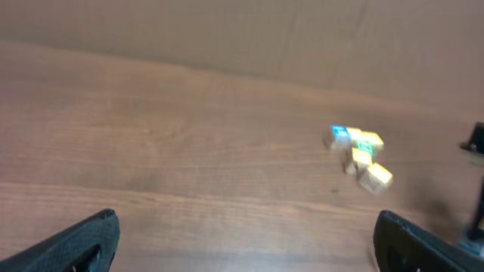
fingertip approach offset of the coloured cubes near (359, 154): 0.268 metres.
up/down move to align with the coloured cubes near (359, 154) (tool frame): 0.125 metres down.
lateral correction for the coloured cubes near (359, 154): Right.
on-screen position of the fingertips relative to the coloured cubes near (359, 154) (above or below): Below.
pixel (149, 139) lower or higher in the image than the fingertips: Higher.
